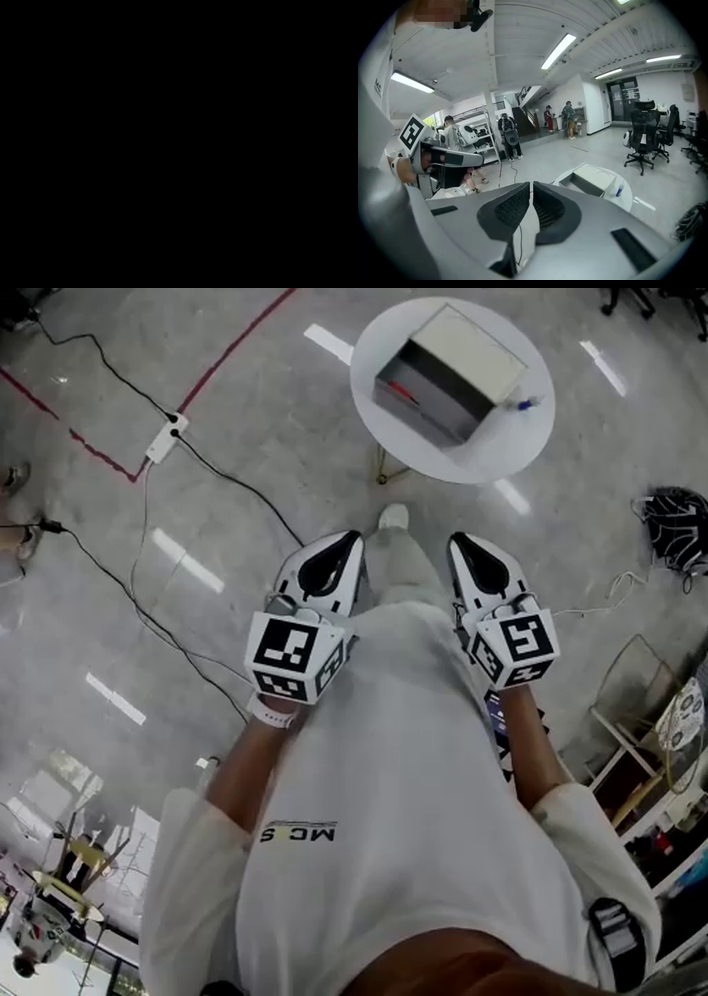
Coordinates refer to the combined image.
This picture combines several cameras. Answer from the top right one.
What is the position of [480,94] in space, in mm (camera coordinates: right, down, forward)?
(-1905, -1712, 2470)

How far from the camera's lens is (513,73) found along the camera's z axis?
221.6cm

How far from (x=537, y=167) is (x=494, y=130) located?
1.971 meters

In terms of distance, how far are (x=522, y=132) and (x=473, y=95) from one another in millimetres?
3457

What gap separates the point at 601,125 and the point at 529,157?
378.9 cm

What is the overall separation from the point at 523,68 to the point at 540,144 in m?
2.873

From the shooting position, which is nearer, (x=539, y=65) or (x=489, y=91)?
(x=539, y=65)

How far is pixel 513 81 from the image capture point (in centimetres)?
263.8

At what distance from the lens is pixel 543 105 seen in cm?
541.1

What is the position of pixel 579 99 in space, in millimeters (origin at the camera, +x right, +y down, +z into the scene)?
(2020, -1817, 3058)

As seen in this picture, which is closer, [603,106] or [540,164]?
[540,164]

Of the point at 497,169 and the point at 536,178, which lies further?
the point at 497,169

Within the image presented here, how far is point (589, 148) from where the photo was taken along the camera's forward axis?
2.148m

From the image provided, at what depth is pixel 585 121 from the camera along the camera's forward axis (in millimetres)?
3118

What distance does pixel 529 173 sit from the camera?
5.775 feet

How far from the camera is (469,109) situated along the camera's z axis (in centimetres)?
516.7

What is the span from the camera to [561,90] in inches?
148.81

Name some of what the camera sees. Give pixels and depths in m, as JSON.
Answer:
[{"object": "box", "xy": [593, 183], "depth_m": 0.351}]
